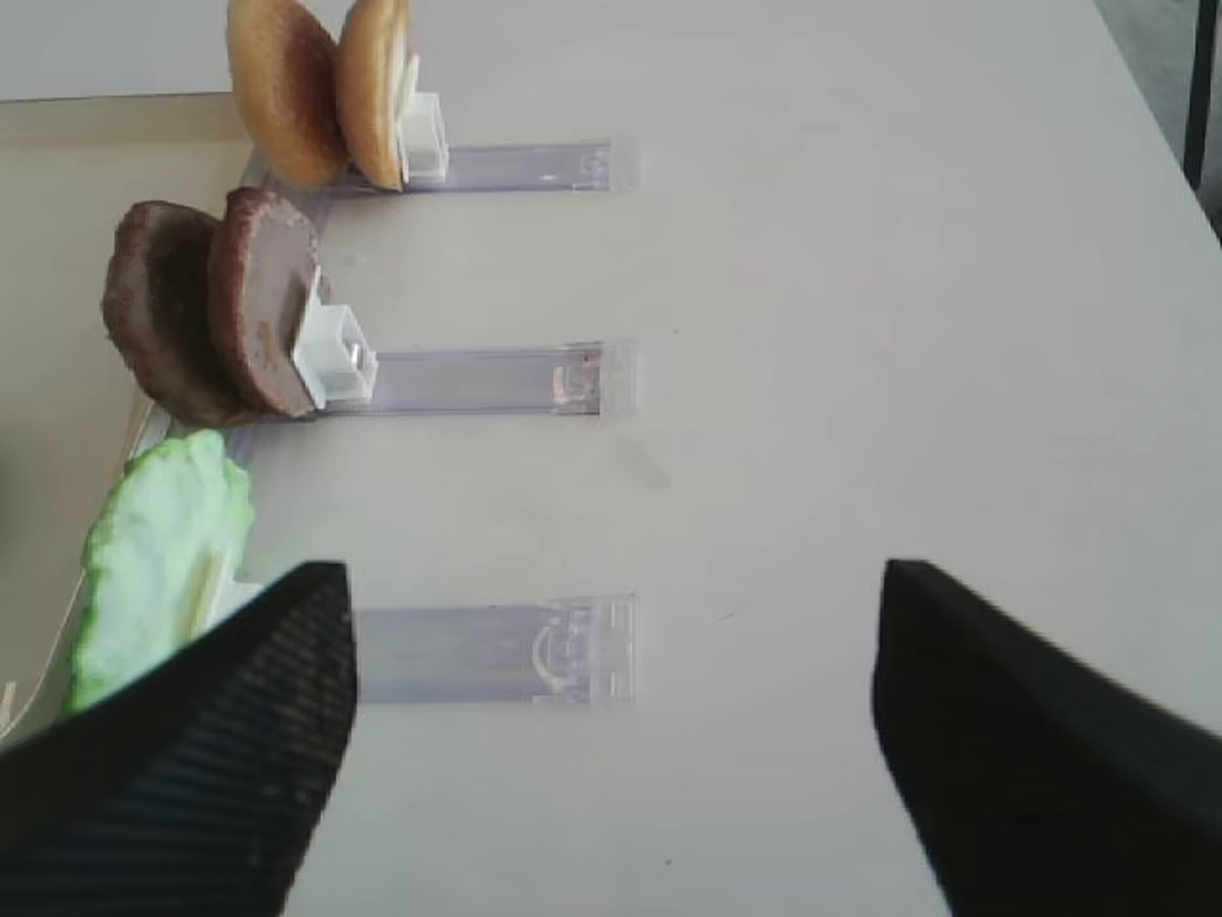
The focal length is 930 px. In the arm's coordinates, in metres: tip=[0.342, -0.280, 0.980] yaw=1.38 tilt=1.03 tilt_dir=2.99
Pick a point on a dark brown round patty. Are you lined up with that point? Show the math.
Dark brown round patty: pixel (264, 247)
Spot straight below the gripper: (656, 914)
Offset right in the picture ≈ -0.139 m
Offset up in the picture ≈ 0.212 m
Picture right, in the arm's axes = (cos(yaw), sin(yaw)) = (cos(1.38), sin(1.38)) = (0.190, 0.982)
Picture up, in the arm's axes = (-sin(yaw), cos(yaw)) = (-0.982, 0.190)
Move = offset right × picture right + offset up × picture up = -0.139 × (0.190, 0.982) + 0.212 × (-0.982, 0.190) = (-0.235, -0.096) m
Target = tip + move = (0.342, -0.280) + (-0.235, -0.096) = (0.107, -0.376) m
Length of the move = √((-0.235)² + (-0.096)²) = 0.254 m
Lined up (within 0.02 m)? 0.254 ≥ 0.02, so no
